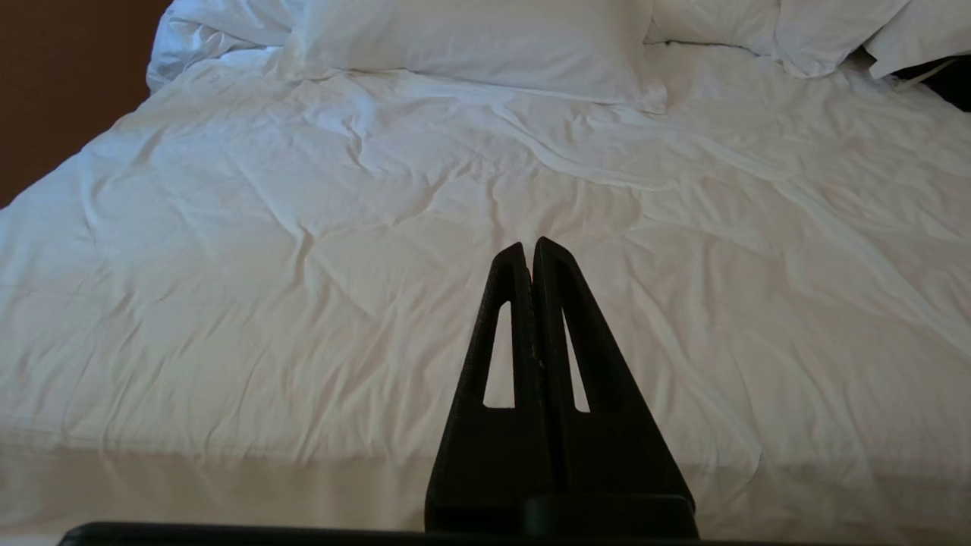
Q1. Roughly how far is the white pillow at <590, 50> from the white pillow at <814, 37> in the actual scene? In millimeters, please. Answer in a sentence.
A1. Measured in 3D, the distance from the white pillow at <590, 50> to the white pillow at <814, 37> is 470 mm.

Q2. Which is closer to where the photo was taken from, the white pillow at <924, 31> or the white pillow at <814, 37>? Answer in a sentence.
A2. Comparing the white pillow at <924, 31> and the white pillow at <814, 37>, the smaller distance from the camera belongs to the white pillow at <924, 31>.

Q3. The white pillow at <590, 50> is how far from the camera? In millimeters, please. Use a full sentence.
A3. The distance between the camera and the white pillow at <590, 50> comes out to 921 mm.

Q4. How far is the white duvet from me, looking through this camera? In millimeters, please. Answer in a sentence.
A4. The distance from the camera to the white duvet is 567 mm.

